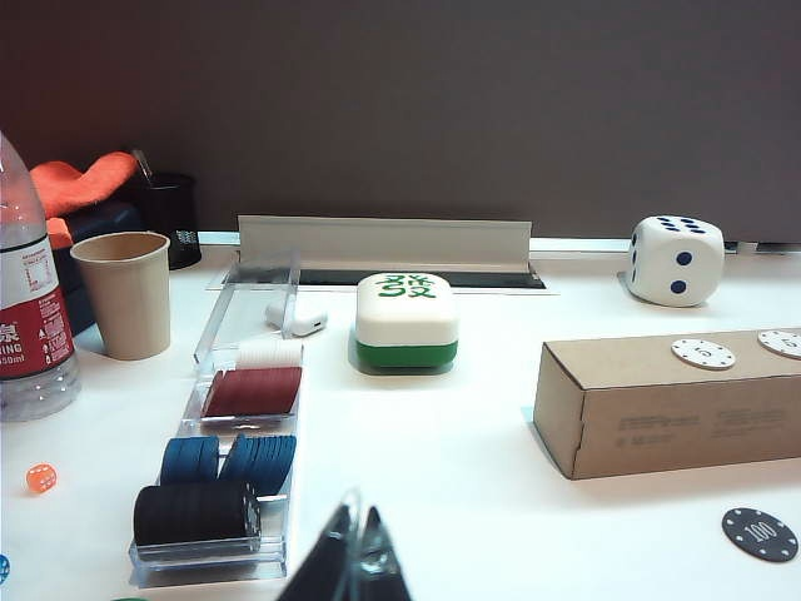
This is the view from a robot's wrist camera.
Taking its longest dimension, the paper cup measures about 0.107 meters.
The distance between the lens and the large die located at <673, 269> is 0.607 meters.
